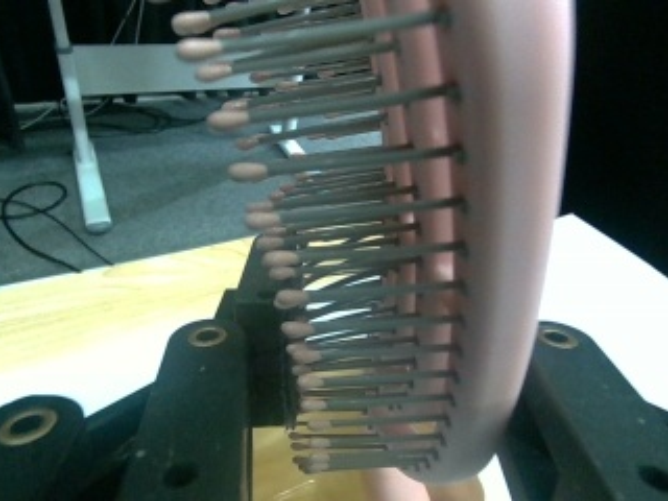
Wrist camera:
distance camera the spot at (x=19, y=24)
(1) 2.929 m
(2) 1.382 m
(2)
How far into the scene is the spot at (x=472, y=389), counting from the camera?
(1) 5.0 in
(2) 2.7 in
(2)
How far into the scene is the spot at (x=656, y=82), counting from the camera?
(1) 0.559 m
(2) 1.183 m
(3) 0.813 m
(3)
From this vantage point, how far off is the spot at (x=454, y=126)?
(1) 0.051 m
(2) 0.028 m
(1)
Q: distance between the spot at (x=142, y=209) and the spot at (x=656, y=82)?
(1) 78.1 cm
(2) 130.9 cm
(2)
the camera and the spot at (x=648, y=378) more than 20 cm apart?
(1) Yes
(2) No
(1)
